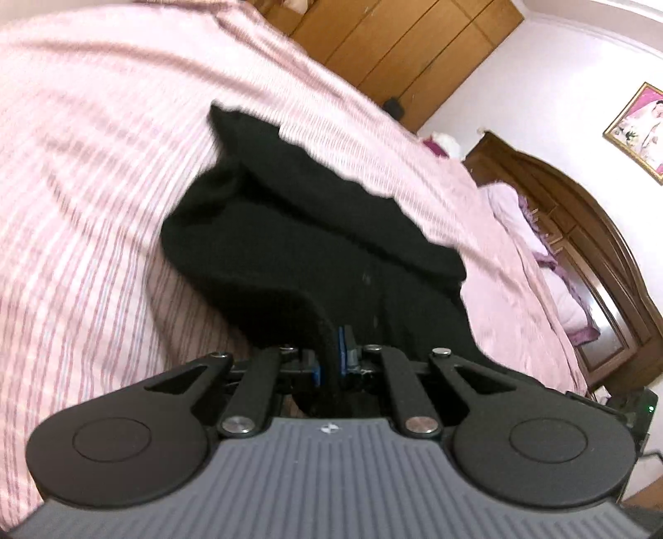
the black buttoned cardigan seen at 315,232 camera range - 31.6 cm
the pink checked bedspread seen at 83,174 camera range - 17.0 cm
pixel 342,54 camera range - 239.2 cm
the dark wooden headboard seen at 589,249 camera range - 121.6 cm
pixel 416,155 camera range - 126.1 cm
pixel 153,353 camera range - 14.0 cm
